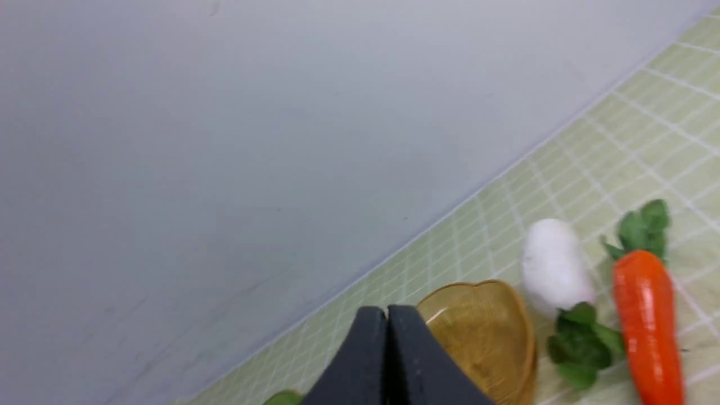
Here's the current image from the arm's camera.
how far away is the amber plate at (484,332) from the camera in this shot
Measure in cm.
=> Somewhere near 49.3 centimeters.
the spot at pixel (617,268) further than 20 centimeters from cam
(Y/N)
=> Y.
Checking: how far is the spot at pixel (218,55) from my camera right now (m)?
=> The depth is 0.697 meters.
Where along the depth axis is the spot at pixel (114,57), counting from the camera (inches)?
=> I'd estimate 27.5 inches.
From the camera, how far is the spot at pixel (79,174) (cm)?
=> I'd say 77.6 centimeters.
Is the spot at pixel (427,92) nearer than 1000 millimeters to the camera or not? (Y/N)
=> Y.
